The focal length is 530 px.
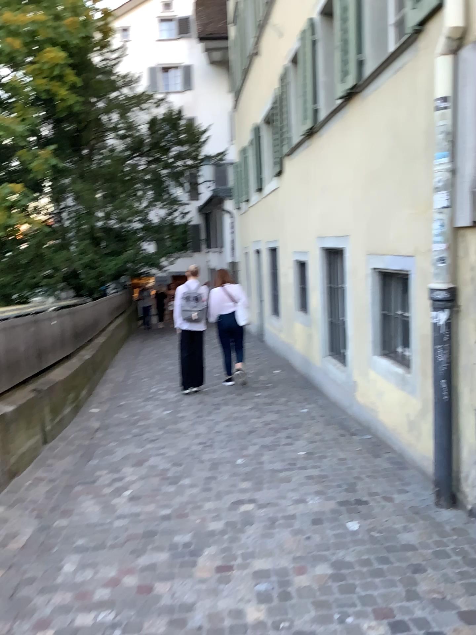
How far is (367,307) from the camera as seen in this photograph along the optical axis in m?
4.82

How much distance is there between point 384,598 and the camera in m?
2.41

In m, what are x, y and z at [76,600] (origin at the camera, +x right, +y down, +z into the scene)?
(-0.79, 1.42, 2.59)

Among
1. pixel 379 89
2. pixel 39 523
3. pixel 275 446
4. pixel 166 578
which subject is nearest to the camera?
pixel 166 578

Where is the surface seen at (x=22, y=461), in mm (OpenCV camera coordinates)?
(-1803, 1266, 4430)

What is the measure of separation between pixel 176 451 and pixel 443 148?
10.7 feet

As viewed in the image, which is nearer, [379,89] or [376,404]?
[379,89]

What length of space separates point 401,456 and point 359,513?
1063 millimetres

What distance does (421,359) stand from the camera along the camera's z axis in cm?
368

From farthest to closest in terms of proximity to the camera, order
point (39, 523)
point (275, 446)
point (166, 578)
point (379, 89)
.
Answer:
point (275, 446), point (379, 89), point (39, 523), point (166, 578)

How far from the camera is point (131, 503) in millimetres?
3674

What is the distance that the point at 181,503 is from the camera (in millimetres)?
3619

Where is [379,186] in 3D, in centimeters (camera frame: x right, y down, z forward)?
(117, -102, 434)

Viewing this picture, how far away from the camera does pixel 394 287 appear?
435 cm

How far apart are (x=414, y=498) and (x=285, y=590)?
1290mm

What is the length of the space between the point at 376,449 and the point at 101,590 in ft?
8.33

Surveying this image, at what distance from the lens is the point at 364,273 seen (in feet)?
15.7

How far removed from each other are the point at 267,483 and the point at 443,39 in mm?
3060

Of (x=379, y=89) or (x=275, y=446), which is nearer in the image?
(x=379, y=89)

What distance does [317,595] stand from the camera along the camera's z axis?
2459mm

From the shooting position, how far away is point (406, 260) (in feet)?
12.8

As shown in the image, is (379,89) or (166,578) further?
(379,89)

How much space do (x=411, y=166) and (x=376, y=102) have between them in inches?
37.1
